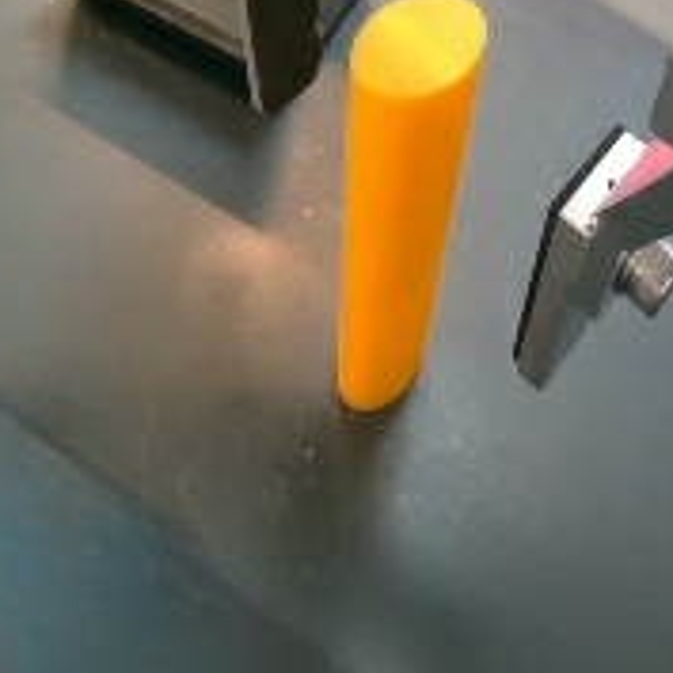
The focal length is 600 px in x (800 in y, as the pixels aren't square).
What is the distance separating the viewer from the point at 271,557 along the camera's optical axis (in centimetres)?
18.1

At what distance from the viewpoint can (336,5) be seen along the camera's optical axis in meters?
0.281

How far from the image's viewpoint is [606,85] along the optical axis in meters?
0.274

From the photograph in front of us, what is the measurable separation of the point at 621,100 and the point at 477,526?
17.9cm

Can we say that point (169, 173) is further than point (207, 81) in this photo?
No

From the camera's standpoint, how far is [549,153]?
25.4cm

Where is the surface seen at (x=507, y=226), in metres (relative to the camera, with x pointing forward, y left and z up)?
(0.236, -0.069, 0.034)

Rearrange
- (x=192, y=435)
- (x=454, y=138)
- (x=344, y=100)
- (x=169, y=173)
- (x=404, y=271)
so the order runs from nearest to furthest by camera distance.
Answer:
(x=454, y=138)
(x=404, y=271)
(x=192, y=435)
(x=169, y=173)
(x=344, y=100)

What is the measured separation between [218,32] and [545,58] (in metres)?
0.158

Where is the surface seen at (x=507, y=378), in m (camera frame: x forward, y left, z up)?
(0.207, -0.061, -0.011)

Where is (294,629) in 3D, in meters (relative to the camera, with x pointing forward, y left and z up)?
(0.172, 0.012, -0.063)

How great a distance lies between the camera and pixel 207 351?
0.210m

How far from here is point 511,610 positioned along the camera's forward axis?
17.5 centimetres

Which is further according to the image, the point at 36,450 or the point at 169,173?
the point at 169,173

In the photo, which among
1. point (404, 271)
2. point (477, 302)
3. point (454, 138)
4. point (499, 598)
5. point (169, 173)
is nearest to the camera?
point (454, 138)

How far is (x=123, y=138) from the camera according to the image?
25.0 centimetres

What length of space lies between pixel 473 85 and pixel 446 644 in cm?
11.7

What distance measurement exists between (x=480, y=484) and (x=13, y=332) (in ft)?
0.538

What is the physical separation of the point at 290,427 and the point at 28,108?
16.1 cm

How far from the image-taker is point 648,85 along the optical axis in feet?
0.902

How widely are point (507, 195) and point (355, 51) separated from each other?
0.138 m

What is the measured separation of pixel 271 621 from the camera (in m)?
0.163

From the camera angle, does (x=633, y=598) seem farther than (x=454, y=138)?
Yes
